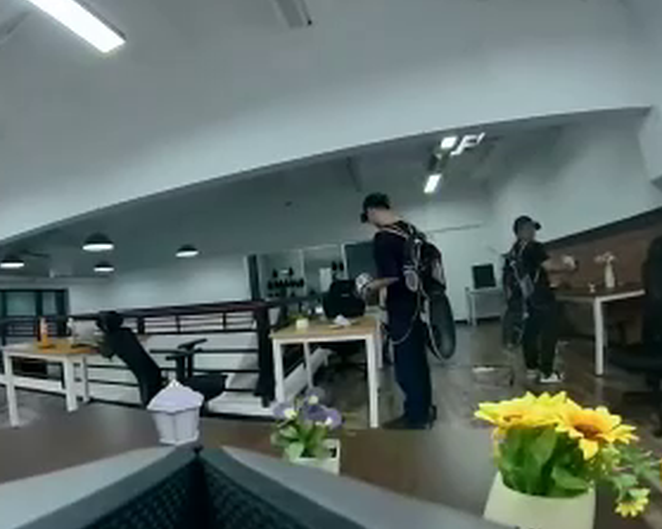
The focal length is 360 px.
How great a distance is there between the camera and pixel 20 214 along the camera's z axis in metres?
3.40

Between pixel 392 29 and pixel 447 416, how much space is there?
10.395ft

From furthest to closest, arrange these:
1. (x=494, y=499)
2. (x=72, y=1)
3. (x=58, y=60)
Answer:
1. (x=58, y=60)
2. (x=72, y=1)
3. (x=494, y=499)

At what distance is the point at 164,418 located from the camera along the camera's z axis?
1.361ft

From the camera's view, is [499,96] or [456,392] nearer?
[499,96]

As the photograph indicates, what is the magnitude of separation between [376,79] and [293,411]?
9.785 ft

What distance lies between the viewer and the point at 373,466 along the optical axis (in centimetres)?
59.2

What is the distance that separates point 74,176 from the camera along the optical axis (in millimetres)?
3289

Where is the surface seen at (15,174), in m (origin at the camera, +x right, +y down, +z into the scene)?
(-4.071, -1.290, 3.391)

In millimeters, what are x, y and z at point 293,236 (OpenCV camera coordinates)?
(-529, -410, 5144)

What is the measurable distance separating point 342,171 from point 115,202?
3135 millimetres

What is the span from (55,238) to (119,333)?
3.42 meters

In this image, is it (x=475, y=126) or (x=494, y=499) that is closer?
(x=494, y=499)

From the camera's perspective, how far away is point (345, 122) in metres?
2.93

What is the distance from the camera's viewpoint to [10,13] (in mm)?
1765

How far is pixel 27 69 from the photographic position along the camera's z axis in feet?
7.87

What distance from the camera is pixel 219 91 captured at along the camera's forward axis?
306.6 centimetres

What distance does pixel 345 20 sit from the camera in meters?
2.91

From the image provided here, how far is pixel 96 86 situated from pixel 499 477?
14.135ft

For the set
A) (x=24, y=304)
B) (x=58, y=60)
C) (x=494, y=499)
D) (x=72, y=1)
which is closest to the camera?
(x=494, y=499)

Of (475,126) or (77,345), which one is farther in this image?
(475,126)

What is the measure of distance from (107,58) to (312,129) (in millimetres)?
2120

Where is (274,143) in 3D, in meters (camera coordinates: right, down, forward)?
(-0.454, -1.057, 3.015)
